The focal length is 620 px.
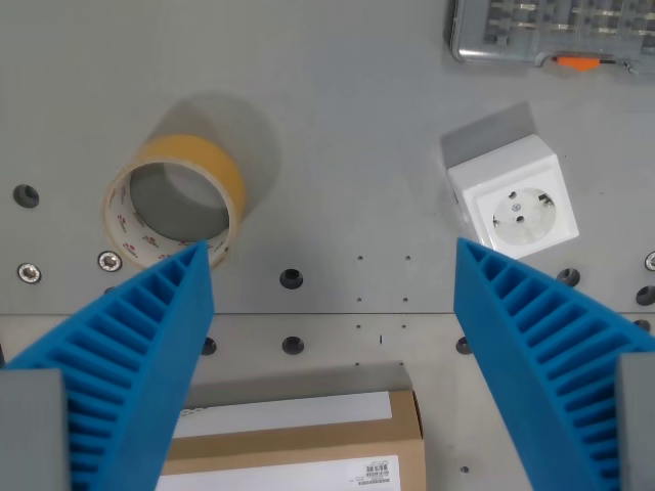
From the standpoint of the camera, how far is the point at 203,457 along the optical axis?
46.7 centimetres

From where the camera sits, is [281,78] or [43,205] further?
[43,205]

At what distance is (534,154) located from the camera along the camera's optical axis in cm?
39.6

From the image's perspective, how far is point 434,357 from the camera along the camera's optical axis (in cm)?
50.7

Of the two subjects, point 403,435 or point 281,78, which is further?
point 403,435

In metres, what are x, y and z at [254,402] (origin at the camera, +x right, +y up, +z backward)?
(-0.065, -0.128, -0.524)

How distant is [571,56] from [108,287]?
362 mm

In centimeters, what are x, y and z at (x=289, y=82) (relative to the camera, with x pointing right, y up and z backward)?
(-2.7, 11.2, -40.8)

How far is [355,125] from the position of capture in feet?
1.381

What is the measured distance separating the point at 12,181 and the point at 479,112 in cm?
32.6

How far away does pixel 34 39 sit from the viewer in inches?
15.50

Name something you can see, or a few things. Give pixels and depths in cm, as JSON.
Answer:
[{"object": "cardboard box", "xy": [307, 440], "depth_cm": 47.6}, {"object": "white socket", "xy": [515, 202], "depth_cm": 41.2}, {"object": "orange latch", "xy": [578, 63], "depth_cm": 38.8}]

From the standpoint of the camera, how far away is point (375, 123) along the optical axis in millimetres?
420

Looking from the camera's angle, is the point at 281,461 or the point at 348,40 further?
the point at 281,461

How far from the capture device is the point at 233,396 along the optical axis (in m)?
0.522

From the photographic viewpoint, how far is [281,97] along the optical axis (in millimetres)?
412

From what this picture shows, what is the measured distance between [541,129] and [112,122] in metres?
0.291

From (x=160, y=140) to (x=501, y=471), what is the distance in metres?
0.408
